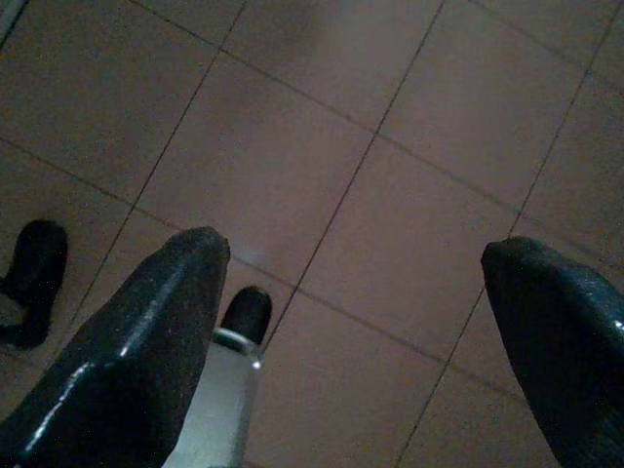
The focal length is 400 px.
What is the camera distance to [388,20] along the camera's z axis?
0.671m

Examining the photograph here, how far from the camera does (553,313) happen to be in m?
0.070

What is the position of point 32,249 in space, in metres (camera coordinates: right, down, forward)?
(-0.423, 0.030, 0.600)

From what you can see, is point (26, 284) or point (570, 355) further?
point (26, 284)

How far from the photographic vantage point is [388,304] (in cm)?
66.5

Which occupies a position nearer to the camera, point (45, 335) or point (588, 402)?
point (588, 402)

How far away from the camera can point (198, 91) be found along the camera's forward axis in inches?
24.83

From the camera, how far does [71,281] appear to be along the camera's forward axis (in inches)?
23.94

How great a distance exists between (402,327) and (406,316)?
1.9cm

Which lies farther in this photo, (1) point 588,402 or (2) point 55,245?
(2) point 55,245

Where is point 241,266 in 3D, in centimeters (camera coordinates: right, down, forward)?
(-11.4, 6.0, 64.0)

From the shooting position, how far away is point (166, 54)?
62.5 cm

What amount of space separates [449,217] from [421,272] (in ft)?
0.351

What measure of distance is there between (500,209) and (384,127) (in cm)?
25.1

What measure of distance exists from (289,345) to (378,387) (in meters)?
0.170

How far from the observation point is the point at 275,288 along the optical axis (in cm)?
64.7

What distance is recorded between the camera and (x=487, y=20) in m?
0.694

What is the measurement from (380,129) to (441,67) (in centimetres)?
15.4

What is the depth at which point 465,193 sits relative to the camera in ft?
2.259

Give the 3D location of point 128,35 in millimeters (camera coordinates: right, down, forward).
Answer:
(-287, -302, 618)

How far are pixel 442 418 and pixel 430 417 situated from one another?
0.071 feet
